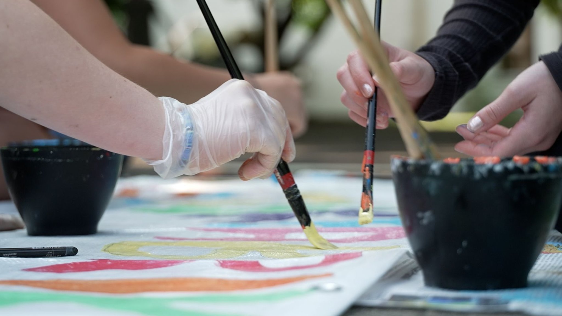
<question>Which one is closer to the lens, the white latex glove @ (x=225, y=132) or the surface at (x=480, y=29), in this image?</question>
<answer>the white latex glove @ (x=225, y=132)</answer>
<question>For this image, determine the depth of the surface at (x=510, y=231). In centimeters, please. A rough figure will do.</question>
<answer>approximately 69cm</answer>
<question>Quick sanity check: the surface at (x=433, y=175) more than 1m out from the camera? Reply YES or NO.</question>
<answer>NO</answer>
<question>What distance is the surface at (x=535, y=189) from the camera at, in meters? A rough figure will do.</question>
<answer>approximately 0.68m</answer>
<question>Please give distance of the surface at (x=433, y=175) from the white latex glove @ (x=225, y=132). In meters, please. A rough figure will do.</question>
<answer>approximately 0.27m</answer>
